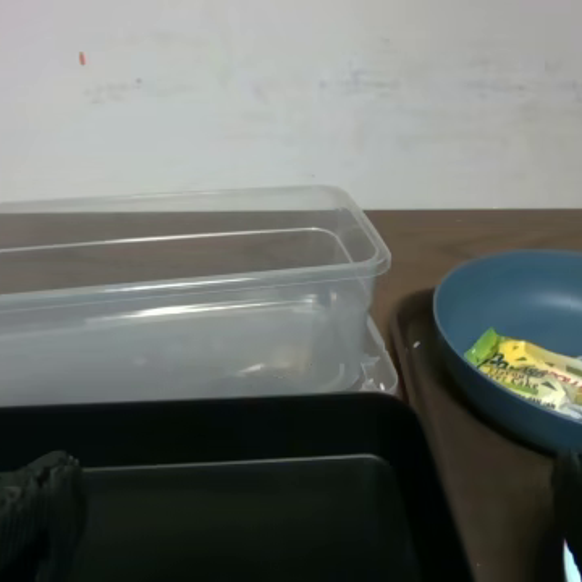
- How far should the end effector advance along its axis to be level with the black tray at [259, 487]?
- Roughly 13.9 centimetres
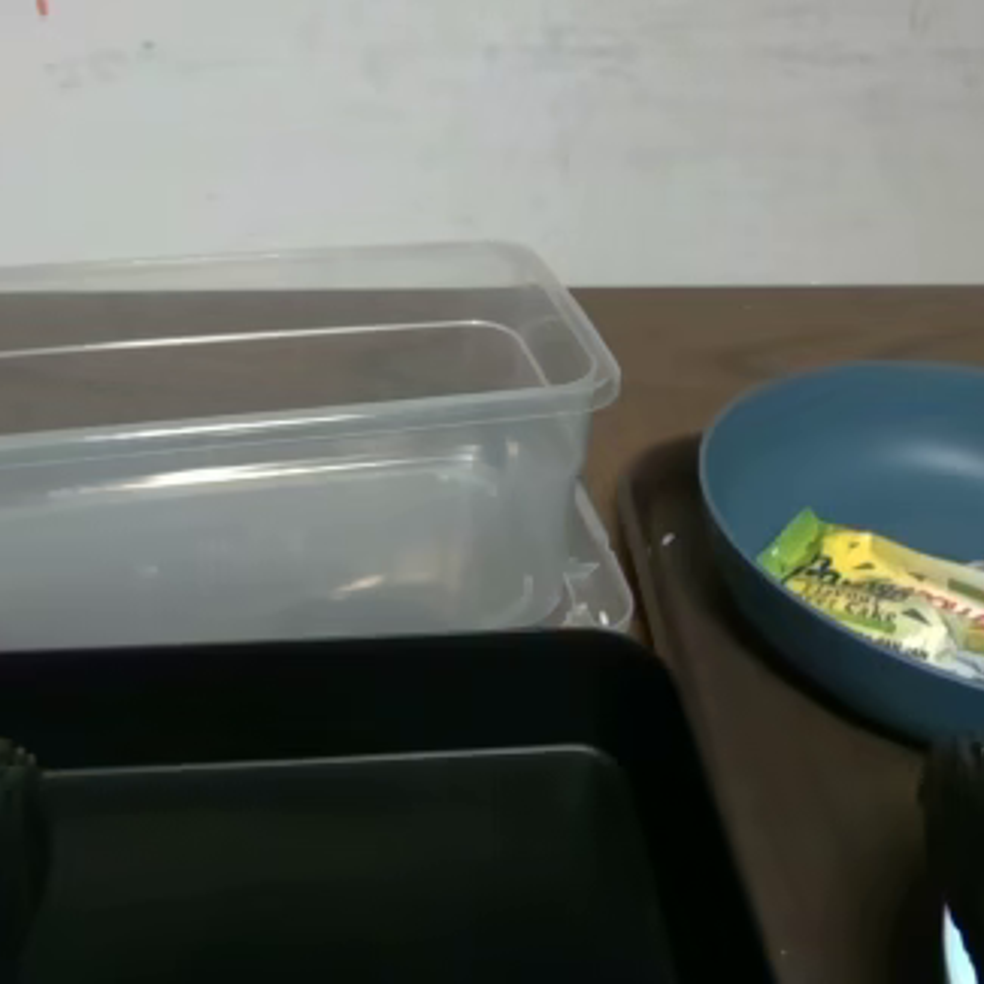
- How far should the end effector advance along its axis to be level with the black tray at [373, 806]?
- Roughly 13.9 centimetres
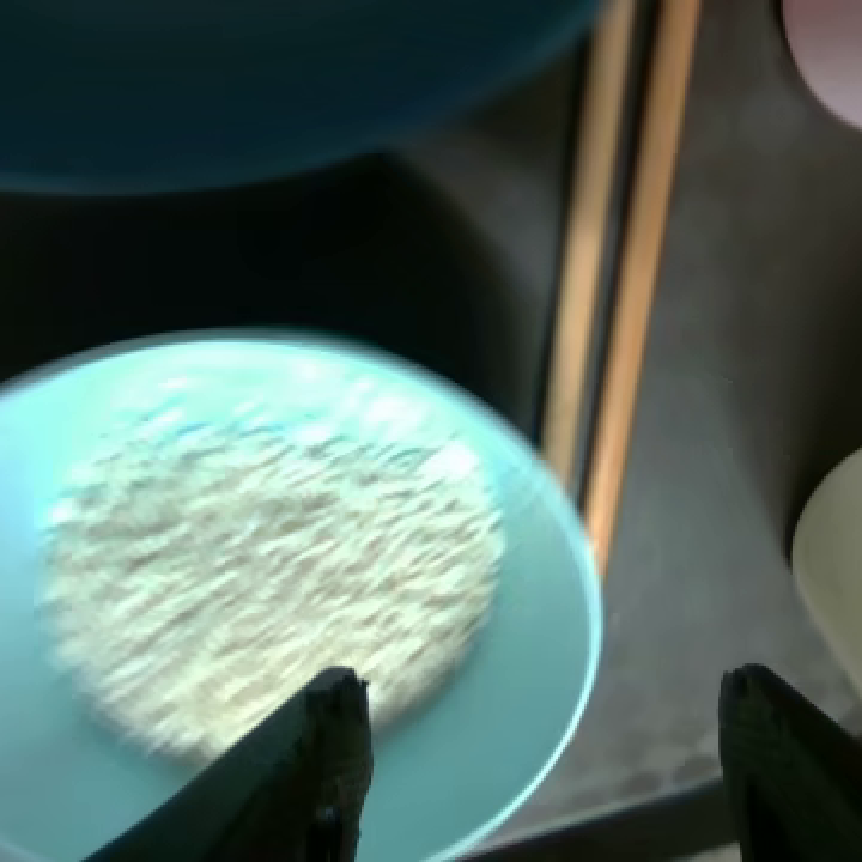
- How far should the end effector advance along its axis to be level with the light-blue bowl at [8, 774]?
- Roughly 3.5 centimetres
